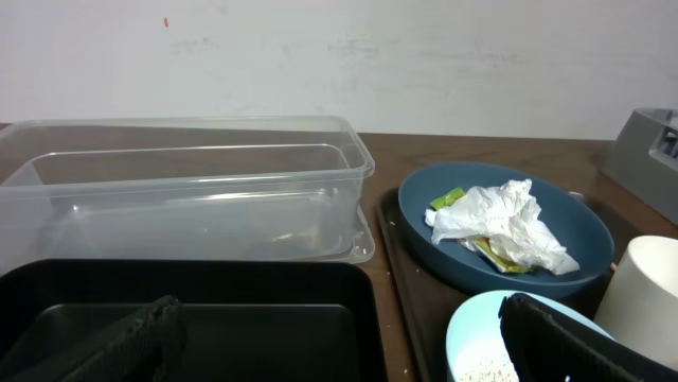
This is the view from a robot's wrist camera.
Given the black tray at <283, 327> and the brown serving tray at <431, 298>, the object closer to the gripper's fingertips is the black tray.
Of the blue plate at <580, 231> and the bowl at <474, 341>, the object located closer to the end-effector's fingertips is the bowl.
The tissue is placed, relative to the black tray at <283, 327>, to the right in this shot.
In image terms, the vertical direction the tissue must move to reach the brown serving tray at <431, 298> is down.
